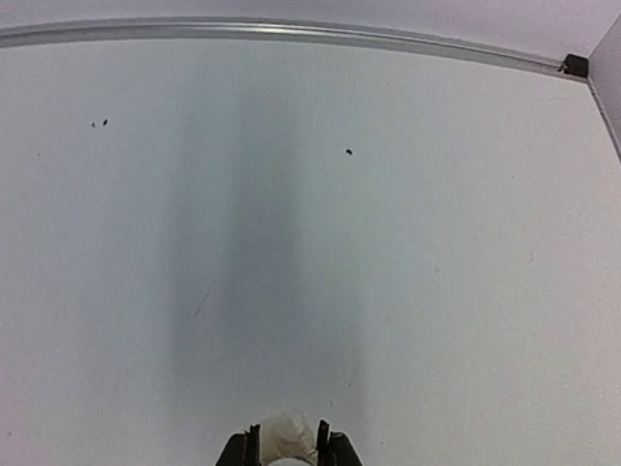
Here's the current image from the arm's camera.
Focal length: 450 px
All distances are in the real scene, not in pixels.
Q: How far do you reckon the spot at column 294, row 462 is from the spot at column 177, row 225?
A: approx. 22.0 cm
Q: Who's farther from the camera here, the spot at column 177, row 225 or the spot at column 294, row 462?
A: the spot at column 177, row 225
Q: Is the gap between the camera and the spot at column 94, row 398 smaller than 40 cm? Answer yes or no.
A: yes
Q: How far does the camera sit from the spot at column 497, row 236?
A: approx. 30.9 cm
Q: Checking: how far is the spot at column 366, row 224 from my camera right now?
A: approx. 30.0 cm
